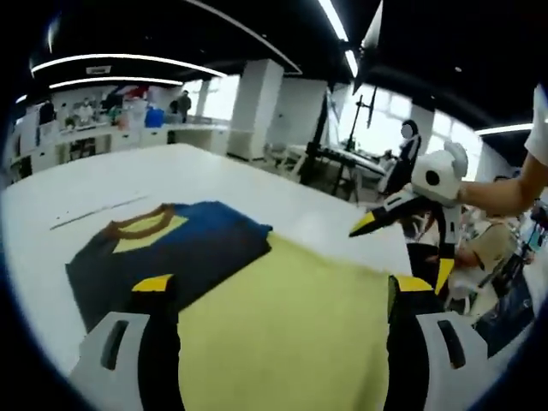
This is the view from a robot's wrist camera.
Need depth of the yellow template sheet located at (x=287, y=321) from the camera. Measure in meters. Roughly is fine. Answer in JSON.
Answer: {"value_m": 0.17}
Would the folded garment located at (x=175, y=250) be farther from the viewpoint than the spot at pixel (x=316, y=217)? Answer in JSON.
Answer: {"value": false}
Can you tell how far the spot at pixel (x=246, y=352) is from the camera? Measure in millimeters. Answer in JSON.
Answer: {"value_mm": 123}
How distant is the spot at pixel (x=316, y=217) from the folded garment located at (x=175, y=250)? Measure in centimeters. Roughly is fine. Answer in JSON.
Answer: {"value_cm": 32}
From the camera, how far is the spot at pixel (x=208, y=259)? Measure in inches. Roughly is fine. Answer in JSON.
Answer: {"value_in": 9}
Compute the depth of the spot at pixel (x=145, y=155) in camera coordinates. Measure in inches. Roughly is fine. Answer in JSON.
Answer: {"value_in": 24}
